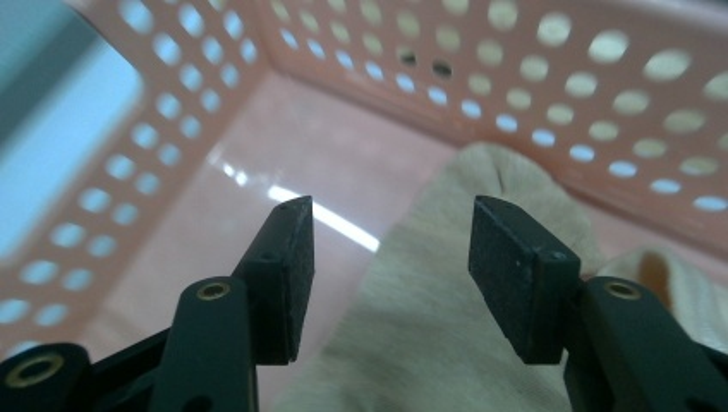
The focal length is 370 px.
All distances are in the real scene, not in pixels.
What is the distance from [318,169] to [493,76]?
0.275 feet

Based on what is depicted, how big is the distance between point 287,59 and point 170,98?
6.2cm

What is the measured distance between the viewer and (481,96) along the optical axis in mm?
143

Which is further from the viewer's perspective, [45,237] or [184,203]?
[184,203]

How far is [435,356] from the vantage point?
14.3cm

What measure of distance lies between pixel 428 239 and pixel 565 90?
74mm

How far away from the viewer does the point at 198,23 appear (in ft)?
0.474

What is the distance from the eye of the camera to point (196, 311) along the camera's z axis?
0.205ft

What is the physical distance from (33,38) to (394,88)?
0.403 feet

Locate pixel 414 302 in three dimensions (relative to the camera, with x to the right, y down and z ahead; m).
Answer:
(0.021, 0.039, 0.151)

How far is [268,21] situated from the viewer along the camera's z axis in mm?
167

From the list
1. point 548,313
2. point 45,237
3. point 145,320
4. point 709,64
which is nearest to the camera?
point 548,313

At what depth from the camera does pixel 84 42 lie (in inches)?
4.51

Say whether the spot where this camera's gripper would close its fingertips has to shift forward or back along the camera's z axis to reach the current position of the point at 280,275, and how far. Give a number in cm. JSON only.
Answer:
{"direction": "back", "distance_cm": 4.1}

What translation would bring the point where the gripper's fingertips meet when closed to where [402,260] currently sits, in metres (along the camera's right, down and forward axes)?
(0.008, 0.014, 0.044)

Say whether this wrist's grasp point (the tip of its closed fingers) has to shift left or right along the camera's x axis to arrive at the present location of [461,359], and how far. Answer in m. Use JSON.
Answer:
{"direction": "right", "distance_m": 0.029}

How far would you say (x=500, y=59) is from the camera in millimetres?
124

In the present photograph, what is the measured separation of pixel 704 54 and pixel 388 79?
0.102 meters

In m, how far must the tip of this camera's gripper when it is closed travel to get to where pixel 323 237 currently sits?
0.057

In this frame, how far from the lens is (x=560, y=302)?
7.0 cm

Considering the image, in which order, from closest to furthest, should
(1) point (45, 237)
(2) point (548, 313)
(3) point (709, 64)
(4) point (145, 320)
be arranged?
(2) point (548, 313) < (3) point (709, 64) < (1) point (45, 237) < (4) point (145, 320)

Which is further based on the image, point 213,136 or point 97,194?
point 213,136

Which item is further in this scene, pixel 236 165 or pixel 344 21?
pixel 236 165

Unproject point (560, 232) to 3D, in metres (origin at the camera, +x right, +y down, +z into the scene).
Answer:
(0.079, 0.010, 0.148)

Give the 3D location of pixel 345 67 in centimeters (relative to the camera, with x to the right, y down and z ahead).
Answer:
(-0.7, -6.3, 16.9)

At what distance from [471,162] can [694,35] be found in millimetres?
79

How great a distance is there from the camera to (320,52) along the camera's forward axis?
0.556ft
